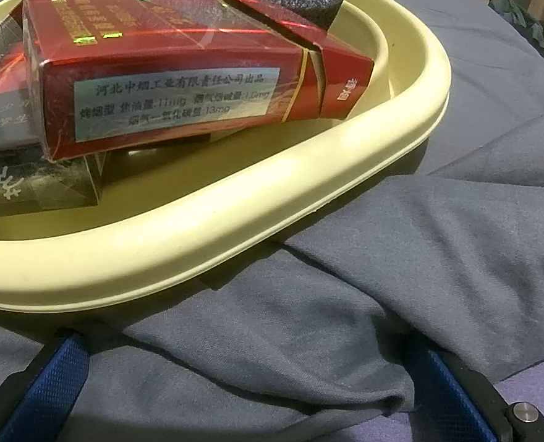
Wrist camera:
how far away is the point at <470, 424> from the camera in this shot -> Approx. 70 millimeters.
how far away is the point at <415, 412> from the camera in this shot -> Approx. 97 millimeters.
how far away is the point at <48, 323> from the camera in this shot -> Approx. 99 millimeters.
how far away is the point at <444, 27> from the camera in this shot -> Approx. 257 millimeters.
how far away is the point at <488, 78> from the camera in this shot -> Approx. 216 millimeters.
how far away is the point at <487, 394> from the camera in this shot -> Approx. 74 millimeters.
